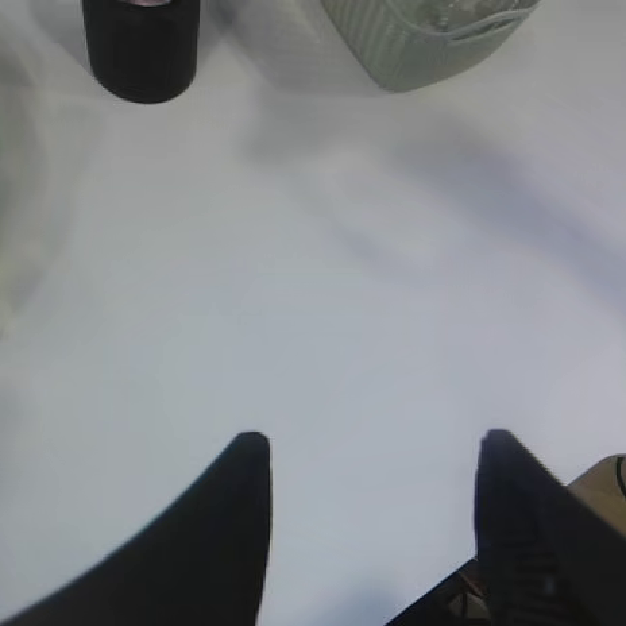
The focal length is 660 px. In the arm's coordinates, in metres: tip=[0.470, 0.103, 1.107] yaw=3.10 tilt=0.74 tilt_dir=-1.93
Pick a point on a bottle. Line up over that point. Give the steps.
Bottle: pixel (140, 41)
Spot straight below the gripper: (219, 513)
Gap right in the picture: about -0.081 m
Gap up in the picture: about 0.302 m
Picture right, in the arm's axes = (cos(yaw), sin(yaw)) = (cos(3.10), sin(3.10)) = (-0.999, 0.042)
Picture up, in the arm's axes = (-sin(yaw), cos(yaw)) = (-0.042, -0.999)
Move = gap right * picture right + gap up * picture up = -0.081 * (-0.999, 0.042) + 0.302 * (-0.042, -0.999) = (0.068, -0.305) m
New position = tip + move = (0.470, 0.103) + (0.068, -0.305) = (0.538, -0.202) m
Length of the move = sqrt(0.068^2 + (-0.305)^2) = 0.312 m
Lined up already (within 0.02 m)? 0.312 >= 0.02, so no
